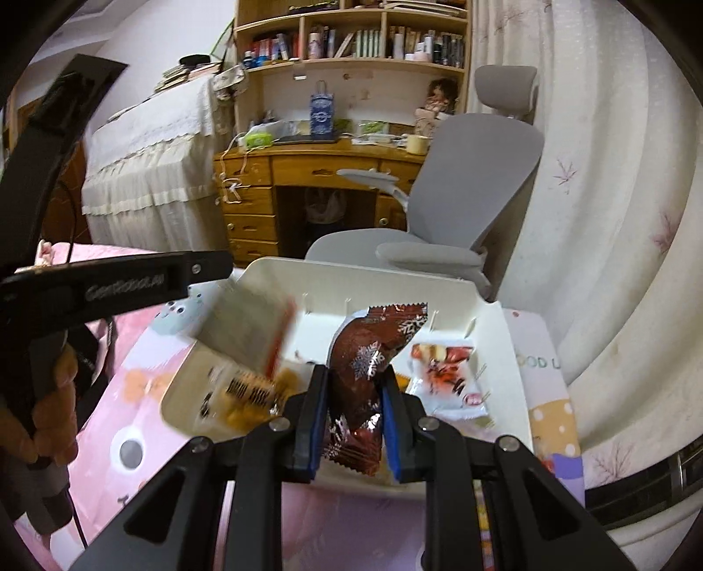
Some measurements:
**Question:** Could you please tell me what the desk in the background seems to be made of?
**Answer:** The desk seems to be made of wood.

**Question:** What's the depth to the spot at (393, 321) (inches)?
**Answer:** 4.3 inches.

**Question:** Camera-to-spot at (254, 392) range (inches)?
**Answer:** 8.4 inches.

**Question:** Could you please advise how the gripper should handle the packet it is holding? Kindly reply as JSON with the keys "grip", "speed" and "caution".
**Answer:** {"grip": "light but secure, around the middle of the packet", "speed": "slow and steady", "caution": "avoid squeezing hard, as the wrapper could burst or the contents could be crushed"}

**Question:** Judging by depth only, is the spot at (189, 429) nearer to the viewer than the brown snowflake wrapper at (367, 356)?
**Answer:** No.

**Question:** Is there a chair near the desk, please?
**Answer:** Yes, there is a grey chair near the desk.

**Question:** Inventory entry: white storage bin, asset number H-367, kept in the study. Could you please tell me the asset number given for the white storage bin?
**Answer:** The asset number given for the white storage bin is H-367.

